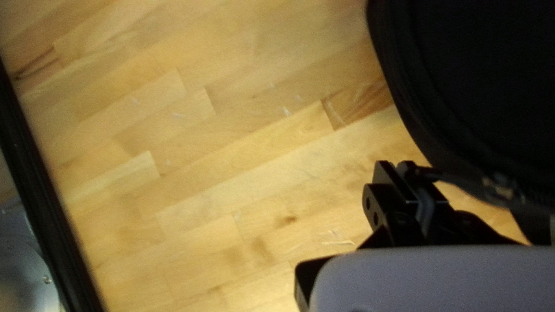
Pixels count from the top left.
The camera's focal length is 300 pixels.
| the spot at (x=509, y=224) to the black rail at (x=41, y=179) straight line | 409 mm |
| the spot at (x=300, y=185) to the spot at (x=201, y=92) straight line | 118 mm |
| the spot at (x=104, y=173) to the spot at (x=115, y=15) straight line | 148 mm |
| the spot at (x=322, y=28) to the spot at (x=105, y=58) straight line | 202 mm |
